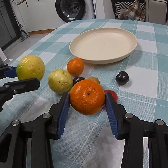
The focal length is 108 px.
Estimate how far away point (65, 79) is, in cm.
19.0
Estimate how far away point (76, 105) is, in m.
0.11
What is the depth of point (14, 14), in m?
1.73
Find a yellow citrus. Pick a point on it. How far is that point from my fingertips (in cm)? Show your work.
Where the fingertips would meet: pixel (88, 98), depth ≈ 12.9 cm
Yellow citrus: pixel (60, 81), depth ≈ 18.5 cm
Forward = object depth − fingertip depth = 18.5 − 12.9 = 5.6 cm
Right of the fingertips ≈ -4.8 cm
Down from the fingertips ≈ -1.5 cm
Straight-line distance = √(forward² + right² + down²) = √(5.6² + (-4.8)² + (-1.5)²) = 7.5 cm
